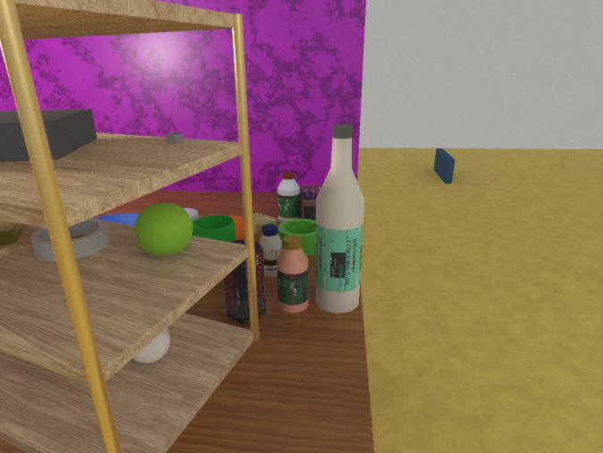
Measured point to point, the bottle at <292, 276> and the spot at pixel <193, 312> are 7.2 inches apart.
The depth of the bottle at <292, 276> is 25.8 inches.
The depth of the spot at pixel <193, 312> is 26.9 inches.
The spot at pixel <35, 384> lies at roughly 20.1 inches from the camera.
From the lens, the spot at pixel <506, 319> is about 68.1 inches away.
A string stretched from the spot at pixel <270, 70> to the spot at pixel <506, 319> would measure 54.2 inches.
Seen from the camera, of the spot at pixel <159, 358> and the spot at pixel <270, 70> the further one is the spot at pixel <270, 70>.
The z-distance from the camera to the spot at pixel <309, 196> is 40.4 inches.
